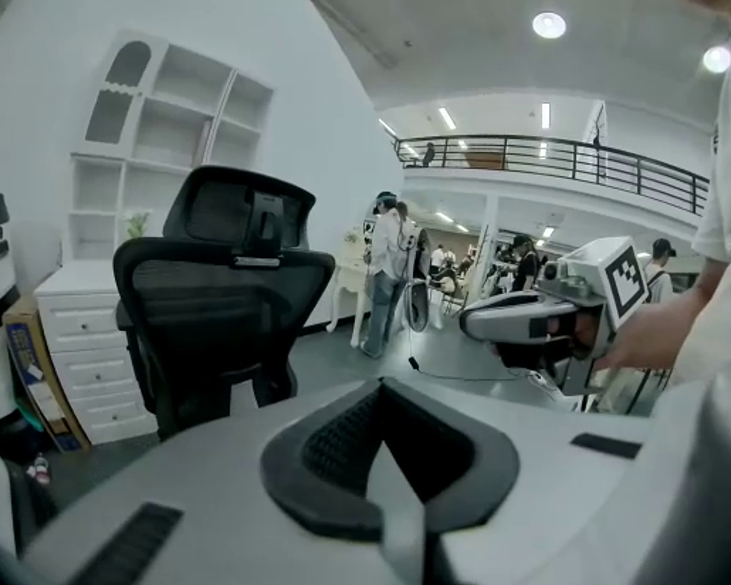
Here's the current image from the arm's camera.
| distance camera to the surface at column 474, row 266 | 3.65 m |
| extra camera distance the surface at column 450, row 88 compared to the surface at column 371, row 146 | 1.65 m |
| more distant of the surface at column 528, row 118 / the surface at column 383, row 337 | the surface at column 528, row 118 |
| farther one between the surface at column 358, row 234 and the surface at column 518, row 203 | the surface at column 518, row 203 |
